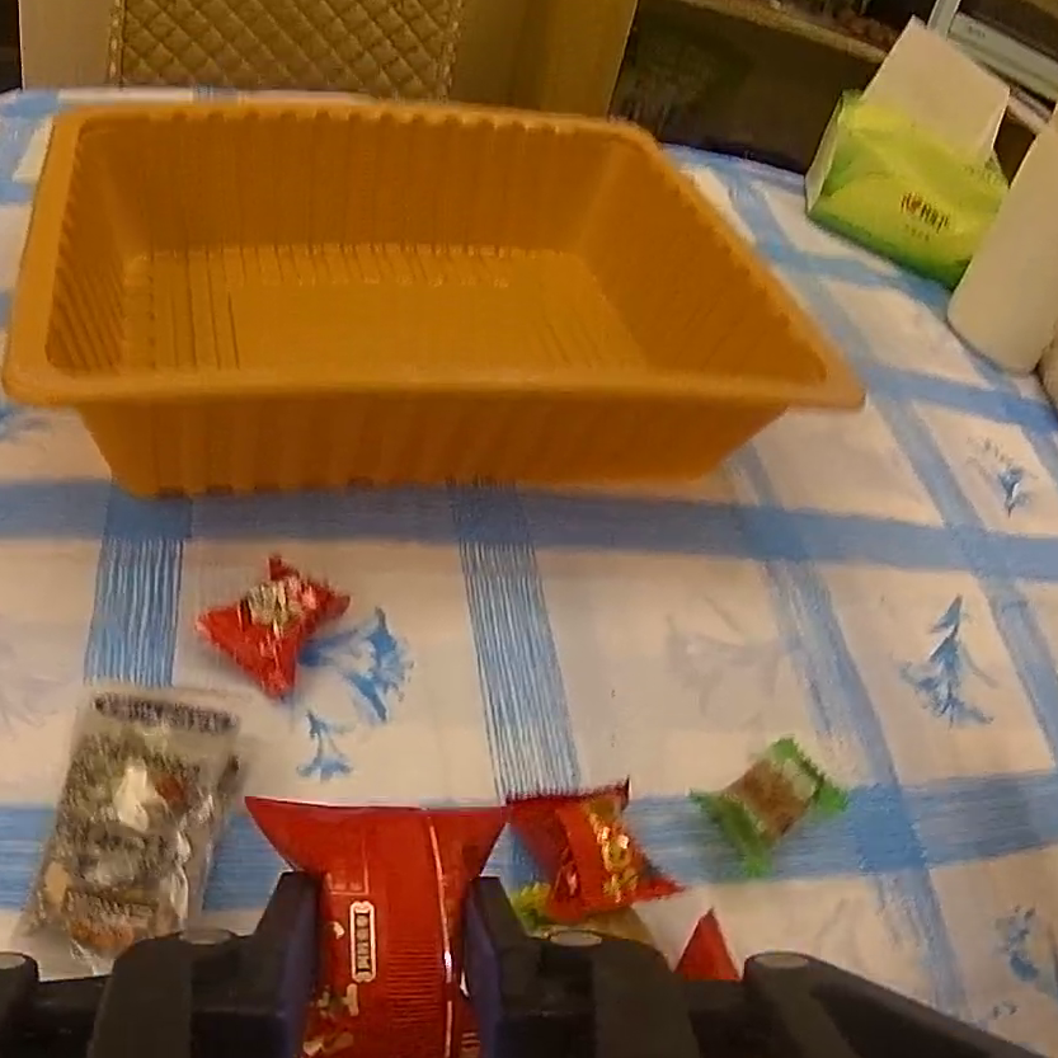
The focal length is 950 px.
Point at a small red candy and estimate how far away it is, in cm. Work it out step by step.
Location: (274, 622)
Edge pixels: (236, 668), (298, 570)
Apparent size = √((298 - 236)² + (668 - 570)²) = 116 px
Physical size ≈ 3.2 cm
Depth = focal length × physical size / apparent size = 950 × 3.2 / 116 = 26.2 cm
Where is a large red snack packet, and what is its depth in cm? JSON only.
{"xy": [388, 916], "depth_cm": 13.6}
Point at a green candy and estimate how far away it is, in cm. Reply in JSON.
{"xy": [770, 802], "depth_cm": 25.0}
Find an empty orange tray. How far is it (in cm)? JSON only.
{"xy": [419, 421], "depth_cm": 28.1}
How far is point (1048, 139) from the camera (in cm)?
37.3
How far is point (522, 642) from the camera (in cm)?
28.9
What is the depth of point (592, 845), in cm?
22.7
